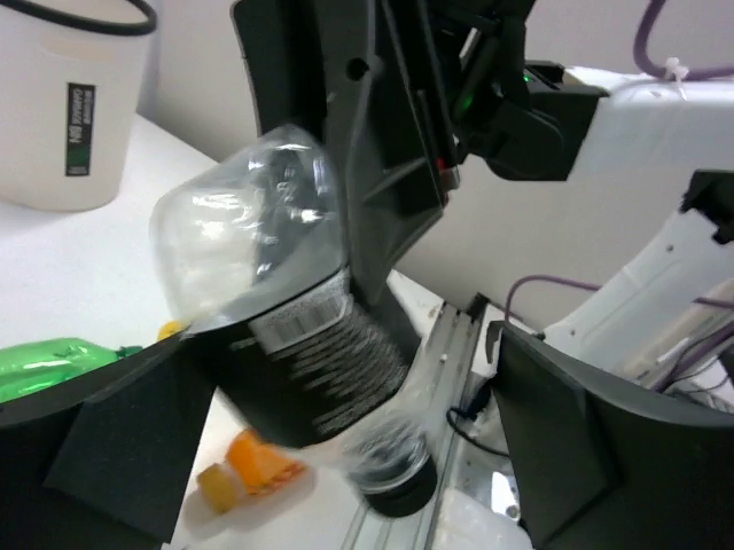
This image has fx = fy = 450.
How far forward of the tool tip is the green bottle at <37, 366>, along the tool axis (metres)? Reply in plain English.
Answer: Still 0.094 m.
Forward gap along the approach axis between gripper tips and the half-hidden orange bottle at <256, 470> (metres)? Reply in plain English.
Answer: Roughly 0.031 m ahead of the tips.
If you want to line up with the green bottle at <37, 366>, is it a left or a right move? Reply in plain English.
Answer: My answer: left.
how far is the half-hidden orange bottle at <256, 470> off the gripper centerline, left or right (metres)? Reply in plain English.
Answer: Just about 0.089 m left.
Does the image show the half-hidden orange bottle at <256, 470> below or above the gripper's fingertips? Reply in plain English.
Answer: In the image, the half-hidden orange bottle at <256, 470> is below the gripper's fingertips.
